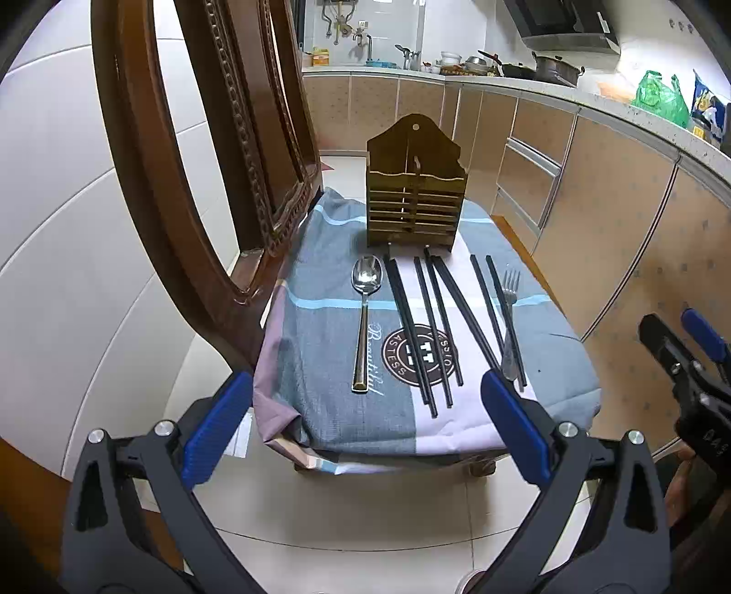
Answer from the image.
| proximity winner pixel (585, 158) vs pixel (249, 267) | Pixel (249, 267) |
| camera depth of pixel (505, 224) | 534 mm |
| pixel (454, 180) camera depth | 353 mm |
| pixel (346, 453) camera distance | 230 mm |
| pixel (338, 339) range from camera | 306 mm |
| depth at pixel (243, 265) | 247 mm |
